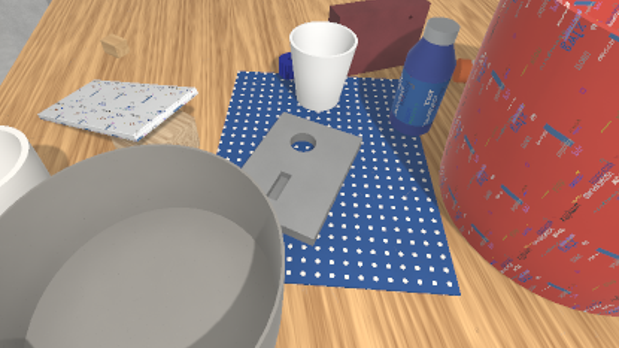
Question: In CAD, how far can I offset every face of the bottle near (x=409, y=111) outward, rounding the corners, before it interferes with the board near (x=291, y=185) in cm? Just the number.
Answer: 5.1

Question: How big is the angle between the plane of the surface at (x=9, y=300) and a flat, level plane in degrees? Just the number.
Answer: 88

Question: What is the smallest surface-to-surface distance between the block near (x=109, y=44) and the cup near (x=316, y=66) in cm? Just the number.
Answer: 24.8

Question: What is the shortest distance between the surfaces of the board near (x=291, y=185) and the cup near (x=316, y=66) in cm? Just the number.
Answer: 2.8

